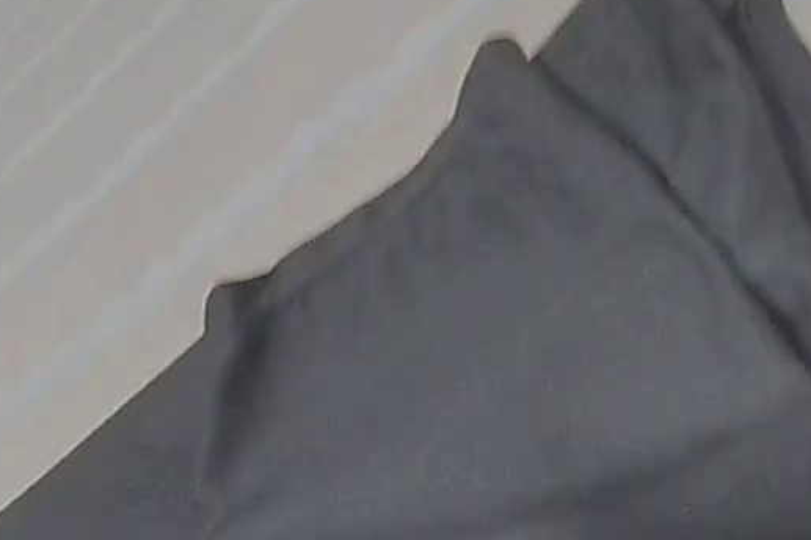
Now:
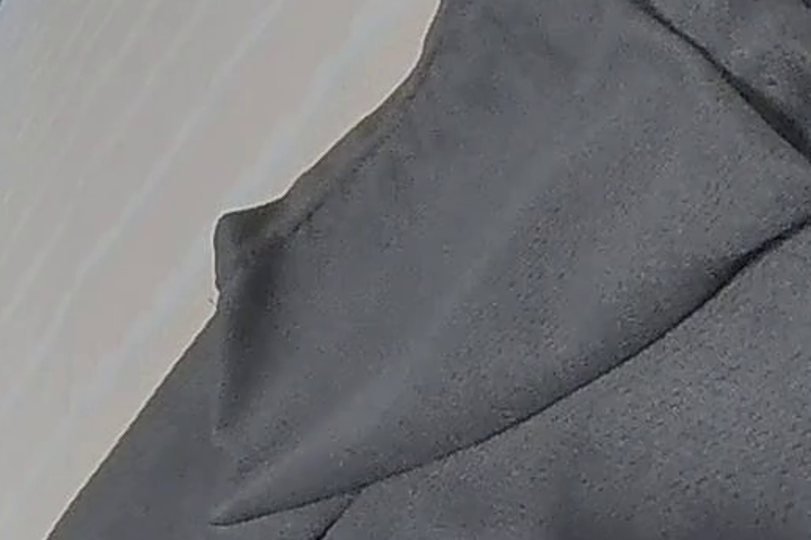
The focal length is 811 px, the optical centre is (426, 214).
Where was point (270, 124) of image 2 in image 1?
[246, 172]
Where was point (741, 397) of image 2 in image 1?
[723, 532]
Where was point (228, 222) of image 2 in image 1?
[225, 287]
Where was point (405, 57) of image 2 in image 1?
[404, 149]
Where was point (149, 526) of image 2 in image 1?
out of view
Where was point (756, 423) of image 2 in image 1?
out of view
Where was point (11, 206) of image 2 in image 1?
out of view
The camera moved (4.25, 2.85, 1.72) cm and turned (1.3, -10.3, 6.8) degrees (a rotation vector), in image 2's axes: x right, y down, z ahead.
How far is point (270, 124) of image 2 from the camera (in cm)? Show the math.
Match in image 1: (246, 172)
Lens distortion: small
Without the rotation = (246, 172) rotated by (-1.3, 10.3, -6.8) degrees = (392, 204)
Shift in x = 392 - 270 = 122 px
Pixels from centre = 392 - 426 = -34 px
Depth = (focal length × move right - pixels from centre × move ahead) / shift = (811 × 4.25 - (-34) × 1.72) / 122 = (3446.75 - (-58.48)) / 122 = 3505.23 / 122 = 28.7 cm
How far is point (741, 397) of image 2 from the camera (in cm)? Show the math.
Match in image 1: (723, 532)
Lens distortion: too large to triangulate
Depth ≈ 11.4 cm
